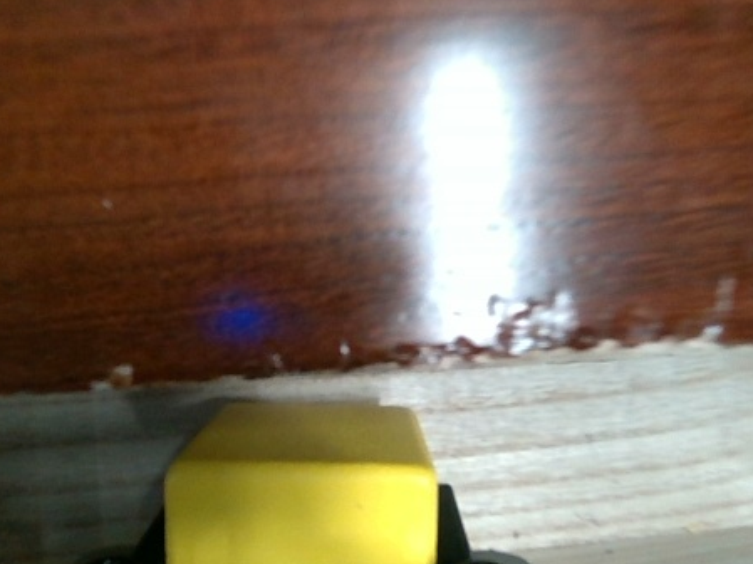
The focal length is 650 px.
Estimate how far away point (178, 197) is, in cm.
9.1
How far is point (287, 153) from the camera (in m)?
0.09
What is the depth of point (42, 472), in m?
0.17
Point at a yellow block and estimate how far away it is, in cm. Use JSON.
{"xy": [299, 506], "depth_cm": 12.0}
